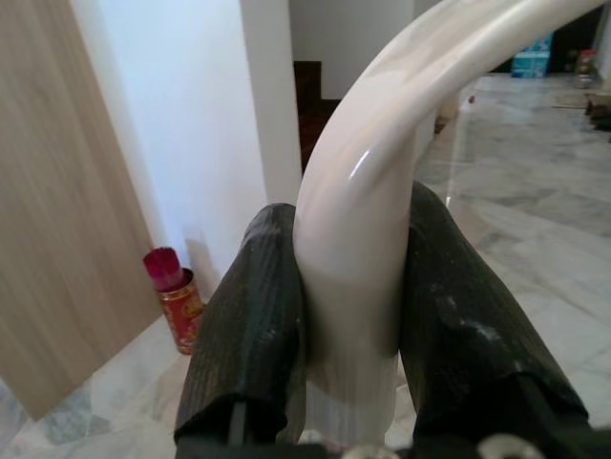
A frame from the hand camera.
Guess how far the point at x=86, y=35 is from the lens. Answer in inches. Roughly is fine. 32 in
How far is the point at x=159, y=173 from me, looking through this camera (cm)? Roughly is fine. 90 cm
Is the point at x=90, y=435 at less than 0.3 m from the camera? nope
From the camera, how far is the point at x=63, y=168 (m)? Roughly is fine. 0.84 m
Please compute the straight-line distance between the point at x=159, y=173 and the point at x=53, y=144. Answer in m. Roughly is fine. 0.22 m
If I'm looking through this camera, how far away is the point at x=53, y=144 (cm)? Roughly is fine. 81 cm
